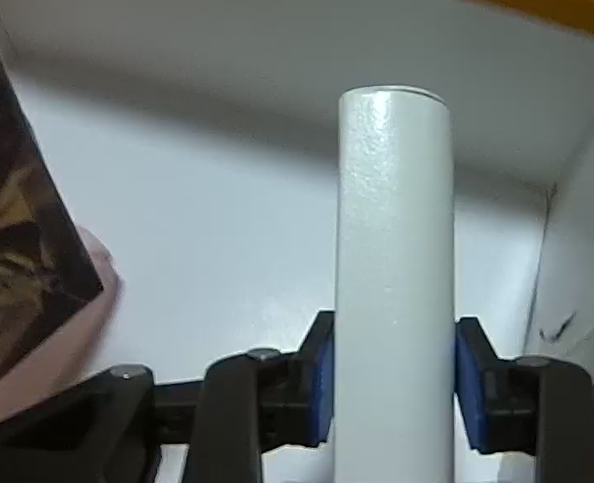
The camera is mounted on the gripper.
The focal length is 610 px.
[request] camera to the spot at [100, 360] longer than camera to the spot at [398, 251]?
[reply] Yes
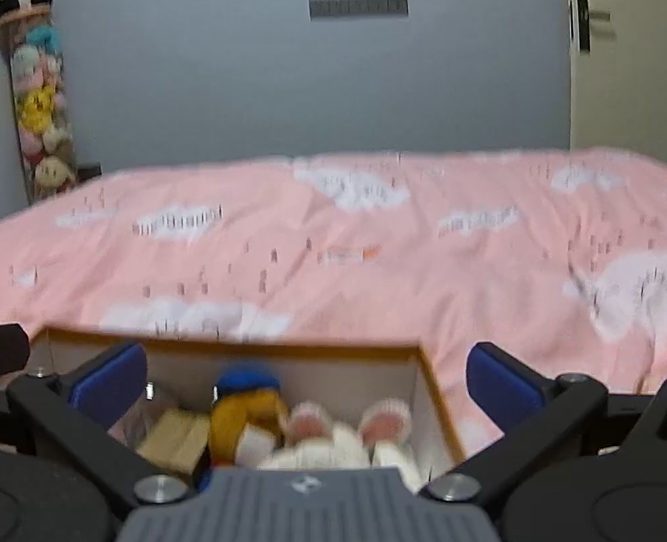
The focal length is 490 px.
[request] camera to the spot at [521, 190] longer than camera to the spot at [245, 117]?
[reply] No
